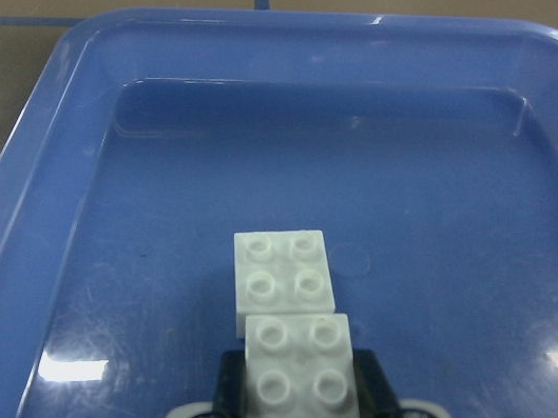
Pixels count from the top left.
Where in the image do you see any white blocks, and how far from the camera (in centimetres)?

284,269, 16.5 centimetres

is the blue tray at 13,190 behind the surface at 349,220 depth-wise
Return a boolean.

false

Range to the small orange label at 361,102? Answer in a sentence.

I can't find the small orange label in this picture.

